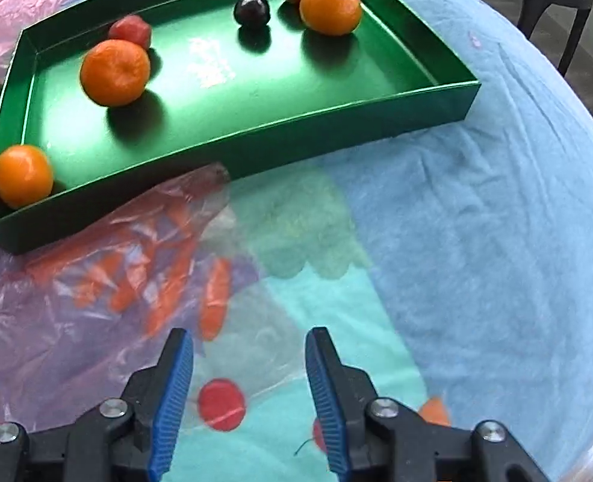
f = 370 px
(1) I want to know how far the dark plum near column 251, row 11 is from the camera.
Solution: 228 mm.
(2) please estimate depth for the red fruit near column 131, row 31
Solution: 212 mm.
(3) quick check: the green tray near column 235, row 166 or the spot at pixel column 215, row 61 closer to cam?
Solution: The green tray near column 235, row 166.
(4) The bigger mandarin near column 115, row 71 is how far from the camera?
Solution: 183 mm.
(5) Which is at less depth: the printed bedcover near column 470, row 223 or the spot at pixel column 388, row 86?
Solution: The printed bedcover near column 470, row 223.
